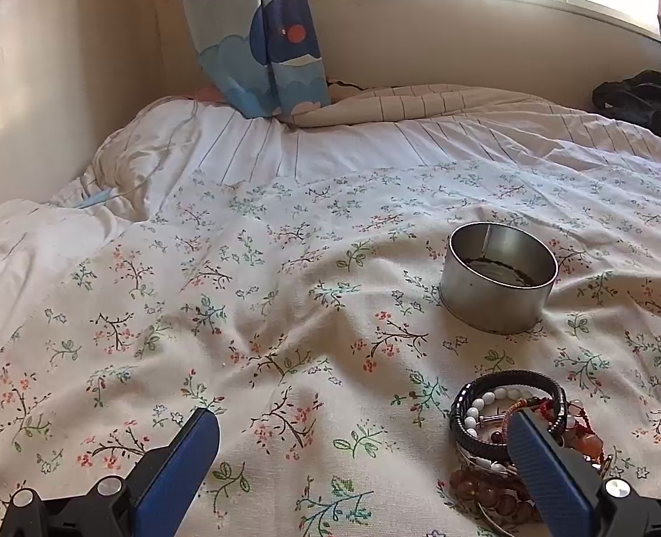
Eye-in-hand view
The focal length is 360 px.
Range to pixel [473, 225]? Approximately 31.0 centimeters.
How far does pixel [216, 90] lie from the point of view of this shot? It's about 84.7 centimeters away.
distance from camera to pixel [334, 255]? Somewhere near 34.1 centimeters.
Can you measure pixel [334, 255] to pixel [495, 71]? It comes to 100.9 centimeters.
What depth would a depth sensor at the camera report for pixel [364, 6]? It's 89.6 centimeters away.
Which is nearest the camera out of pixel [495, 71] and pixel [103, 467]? It looks like pixel [103, 467] is nearer.
